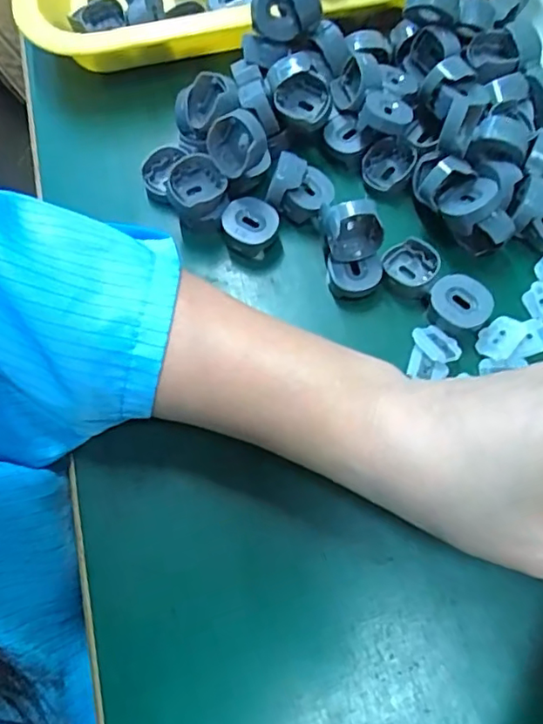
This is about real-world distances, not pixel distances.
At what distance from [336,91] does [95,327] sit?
199mm

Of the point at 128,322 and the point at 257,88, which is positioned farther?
the point at 257,88

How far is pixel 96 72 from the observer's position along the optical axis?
338 millimetres

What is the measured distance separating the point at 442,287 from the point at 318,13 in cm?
16.2

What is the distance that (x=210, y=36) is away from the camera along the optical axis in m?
0.311

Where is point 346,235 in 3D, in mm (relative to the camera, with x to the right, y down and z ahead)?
(36, -61, 269)

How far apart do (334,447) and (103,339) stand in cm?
9.2

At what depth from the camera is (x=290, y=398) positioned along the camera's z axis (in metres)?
0.198

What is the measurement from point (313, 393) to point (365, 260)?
3.92 inches

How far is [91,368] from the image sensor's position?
0.681 ft

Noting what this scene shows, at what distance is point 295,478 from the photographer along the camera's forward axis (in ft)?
0.802

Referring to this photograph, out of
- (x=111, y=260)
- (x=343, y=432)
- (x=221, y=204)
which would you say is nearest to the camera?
(x=343, y=432)

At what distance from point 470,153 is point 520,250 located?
0.055 meters

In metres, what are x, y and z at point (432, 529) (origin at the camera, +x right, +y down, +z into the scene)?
(0.054, 0.057, 0.190)

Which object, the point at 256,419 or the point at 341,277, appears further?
the point at 341,277

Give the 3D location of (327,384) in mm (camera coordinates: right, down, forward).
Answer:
(20, 8, 202)

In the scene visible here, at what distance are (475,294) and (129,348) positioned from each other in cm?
16.0

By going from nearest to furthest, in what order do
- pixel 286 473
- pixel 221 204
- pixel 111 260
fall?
pixel 111 260, pixel 286 473, pixel 221 204

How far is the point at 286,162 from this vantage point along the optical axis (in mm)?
279

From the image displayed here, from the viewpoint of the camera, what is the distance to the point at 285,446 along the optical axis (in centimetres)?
20.5

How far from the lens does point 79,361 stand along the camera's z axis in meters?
0.205

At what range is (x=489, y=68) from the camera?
30.0 cm

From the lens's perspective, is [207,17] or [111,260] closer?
[111,260]
